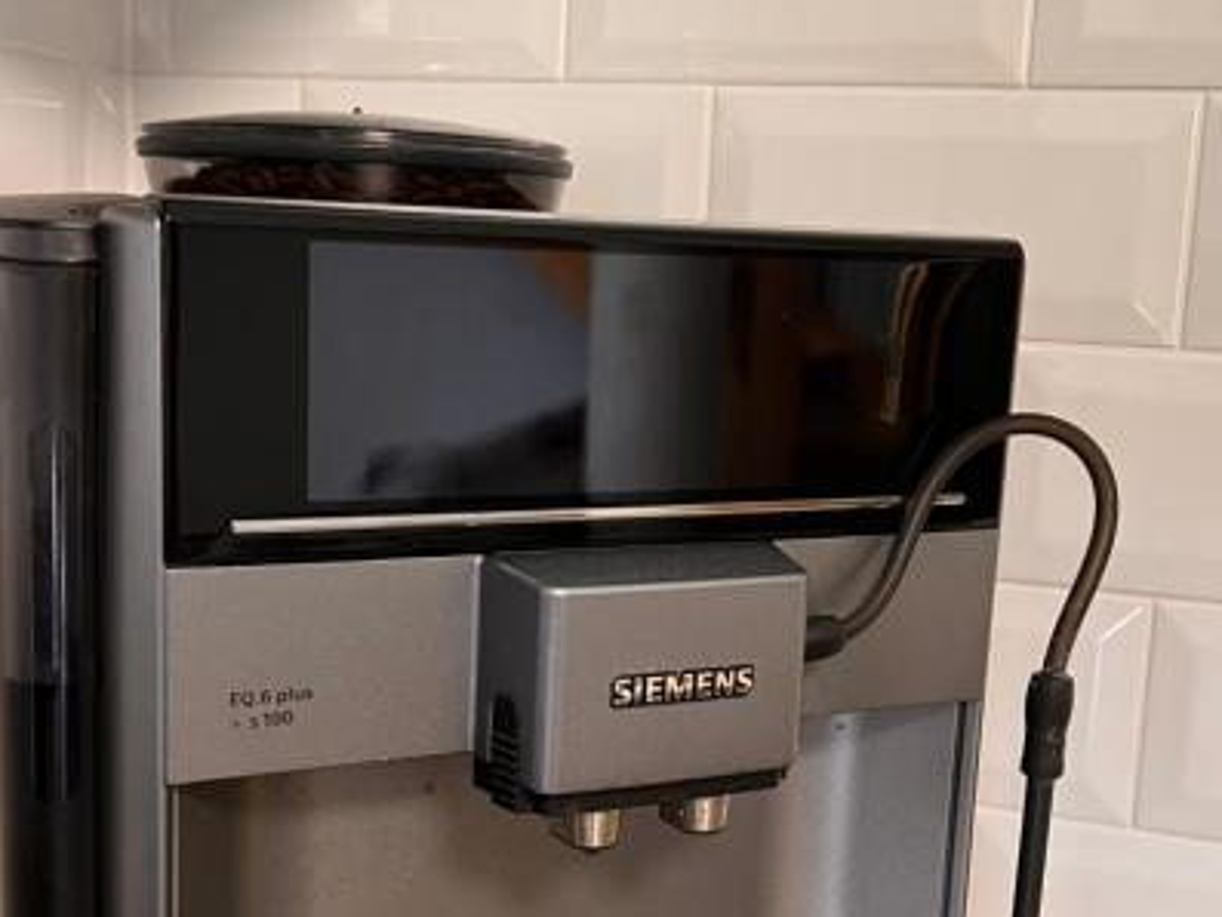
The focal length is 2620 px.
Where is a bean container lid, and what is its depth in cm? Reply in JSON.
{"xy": [349, 143], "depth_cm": 74.8}
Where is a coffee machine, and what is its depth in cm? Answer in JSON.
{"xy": [447, 866], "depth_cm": 74.8}
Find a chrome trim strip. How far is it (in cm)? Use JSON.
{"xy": [140, 903], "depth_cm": 66.9}
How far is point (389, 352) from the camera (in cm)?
66.4
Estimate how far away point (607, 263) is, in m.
0.69
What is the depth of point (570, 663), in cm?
66.5
